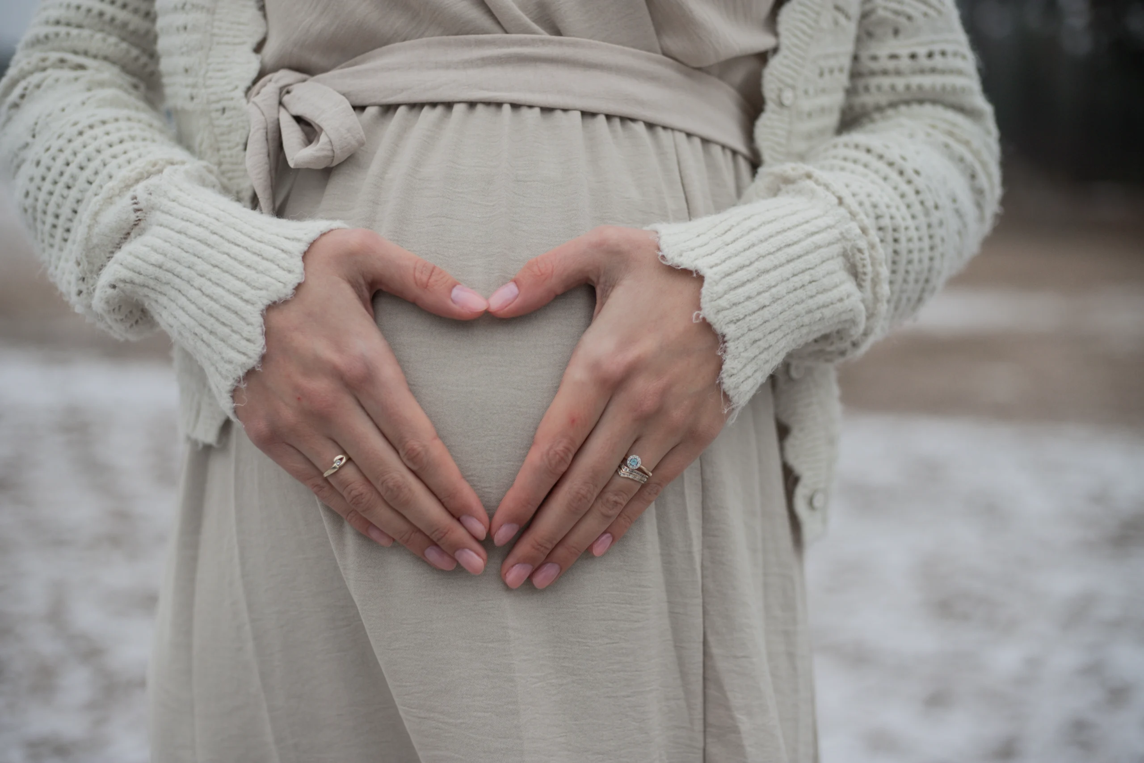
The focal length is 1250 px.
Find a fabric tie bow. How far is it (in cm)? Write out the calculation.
Position in the image: (296, 129)
Endpoints: (250, 174), (336, 90)
Span in pixels = √((336 − 250)² + (174 − 90)²) = 120 px
Real span ≈ 6.5 cm
Distance from the camera = focal length × real span / span in pixels = 1250 × 6.5 / 120 = 67.7 cm
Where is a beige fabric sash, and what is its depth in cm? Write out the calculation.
Position in the image: (483, 79)
Endpoints: (250, 110), (730, 86)
Span in pixels = √((730 − 250)² + (110 − 86)²) = 481 px
Real span ≈ 26.0 cm
Distance from the camera = focal length × real span / span in pixels = 1250 × 26.0 / 481 = 67.6 cm
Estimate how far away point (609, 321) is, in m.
0.61
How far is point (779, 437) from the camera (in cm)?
75.6
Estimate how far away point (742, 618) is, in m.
0.67
